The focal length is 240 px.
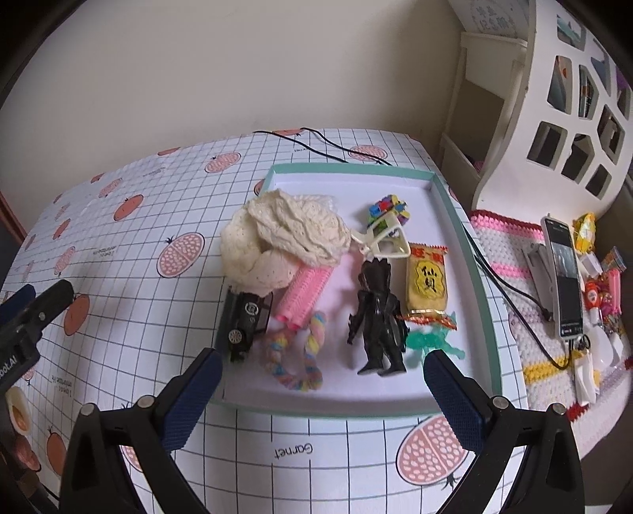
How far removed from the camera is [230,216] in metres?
0.293

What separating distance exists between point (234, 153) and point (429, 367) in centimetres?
45.8

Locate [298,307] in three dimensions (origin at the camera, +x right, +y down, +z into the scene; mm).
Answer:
(-17, 22, 185)

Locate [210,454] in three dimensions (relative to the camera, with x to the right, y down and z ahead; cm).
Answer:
(-9.0, 14.3, 14.5)

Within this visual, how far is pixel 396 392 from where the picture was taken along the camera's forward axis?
0.574 ft

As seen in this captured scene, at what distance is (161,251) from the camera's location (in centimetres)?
26.4

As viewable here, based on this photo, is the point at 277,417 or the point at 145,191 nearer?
the point at 277,417

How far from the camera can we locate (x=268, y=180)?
29.3 cm

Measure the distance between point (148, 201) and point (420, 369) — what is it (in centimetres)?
46.2

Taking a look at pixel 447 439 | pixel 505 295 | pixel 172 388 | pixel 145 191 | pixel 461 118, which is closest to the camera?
pixel 172 388

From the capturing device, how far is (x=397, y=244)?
20.9 centimetres

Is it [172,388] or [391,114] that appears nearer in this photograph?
[172,388]

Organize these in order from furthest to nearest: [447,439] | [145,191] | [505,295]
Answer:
[145,191]
[505,295]
[447,439]

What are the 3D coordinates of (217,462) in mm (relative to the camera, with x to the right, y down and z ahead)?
(-84, 149, 141)

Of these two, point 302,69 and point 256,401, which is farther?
point 302,69

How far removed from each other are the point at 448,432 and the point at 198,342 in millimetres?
236

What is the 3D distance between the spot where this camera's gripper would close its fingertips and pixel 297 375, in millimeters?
70

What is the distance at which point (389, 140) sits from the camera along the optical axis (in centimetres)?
41.8

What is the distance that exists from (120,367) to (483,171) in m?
0.584

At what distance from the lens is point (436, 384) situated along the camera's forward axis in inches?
3.46

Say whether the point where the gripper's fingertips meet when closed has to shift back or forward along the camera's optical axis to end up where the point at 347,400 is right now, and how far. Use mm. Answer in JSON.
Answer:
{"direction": "forward", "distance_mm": 44}

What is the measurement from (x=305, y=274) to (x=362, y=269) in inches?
2.08

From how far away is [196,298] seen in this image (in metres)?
0.226

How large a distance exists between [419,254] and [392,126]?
0.416 meters

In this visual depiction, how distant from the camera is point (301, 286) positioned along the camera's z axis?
193 mm

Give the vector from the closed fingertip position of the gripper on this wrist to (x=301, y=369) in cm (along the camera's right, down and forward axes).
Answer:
(-1.7, 3.7, 5.6)

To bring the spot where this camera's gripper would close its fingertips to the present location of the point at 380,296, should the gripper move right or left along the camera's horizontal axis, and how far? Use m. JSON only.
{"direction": "right", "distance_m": 0.046}
